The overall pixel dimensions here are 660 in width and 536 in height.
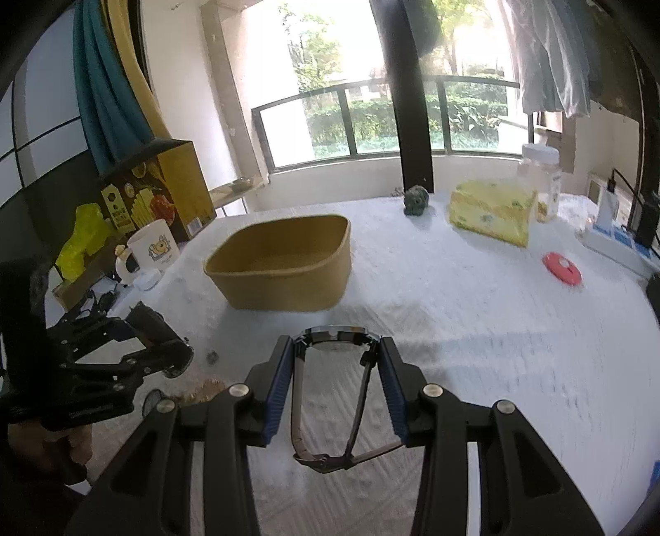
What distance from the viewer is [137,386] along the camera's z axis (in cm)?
11.3

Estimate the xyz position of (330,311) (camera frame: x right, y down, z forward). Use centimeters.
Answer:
(-0.3, 3.5, 24.9)

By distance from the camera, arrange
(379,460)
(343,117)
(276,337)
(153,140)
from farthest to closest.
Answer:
(343,117), (153,140), (276,337), (379,460)

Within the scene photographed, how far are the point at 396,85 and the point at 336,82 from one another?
5.168 feet

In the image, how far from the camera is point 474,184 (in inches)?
11.77

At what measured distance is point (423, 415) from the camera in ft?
0.218

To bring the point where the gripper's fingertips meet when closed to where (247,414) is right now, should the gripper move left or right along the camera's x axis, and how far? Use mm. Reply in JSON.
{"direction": "left", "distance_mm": 28}

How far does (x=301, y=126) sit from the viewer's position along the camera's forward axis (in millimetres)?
1825

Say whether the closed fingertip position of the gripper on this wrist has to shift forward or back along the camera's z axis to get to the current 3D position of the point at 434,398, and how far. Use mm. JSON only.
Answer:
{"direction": "back", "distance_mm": 61}

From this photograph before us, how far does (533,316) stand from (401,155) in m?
0.454

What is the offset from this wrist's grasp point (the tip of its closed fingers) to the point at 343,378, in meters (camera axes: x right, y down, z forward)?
(0.007, 0.043, 0.057)

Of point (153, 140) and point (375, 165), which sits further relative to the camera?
point (375, 165)

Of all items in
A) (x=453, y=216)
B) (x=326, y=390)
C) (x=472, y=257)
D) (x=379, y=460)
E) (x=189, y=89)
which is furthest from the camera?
(x=189, y=89)

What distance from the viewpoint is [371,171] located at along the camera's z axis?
1820 millimetres

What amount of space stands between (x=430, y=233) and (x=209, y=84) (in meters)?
2.144

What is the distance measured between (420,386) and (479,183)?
1.058 feet

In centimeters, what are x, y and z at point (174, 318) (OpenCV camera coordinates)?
(-21.6, 5.7, 29.1)

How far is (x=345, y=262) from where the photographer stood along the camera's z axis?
256 mm

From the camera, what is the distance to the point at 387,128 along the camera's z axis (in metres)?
1.691

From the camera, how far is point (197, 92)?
1311mm

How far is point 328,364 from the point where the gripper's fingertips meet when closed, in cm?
7.9

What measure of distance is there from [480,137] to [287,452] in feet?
7.161

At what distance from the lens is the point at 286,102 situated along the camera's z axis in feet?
5.587

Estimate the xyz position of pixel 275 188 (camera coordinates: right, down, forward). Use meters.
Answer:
(-0.516, -0.780, 2.113)

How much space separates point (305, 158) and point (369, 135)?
58.3 cm

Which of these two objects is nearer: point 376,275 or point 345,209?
point 376,275

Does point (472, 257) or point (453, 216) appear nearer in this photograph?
point (472, 257)
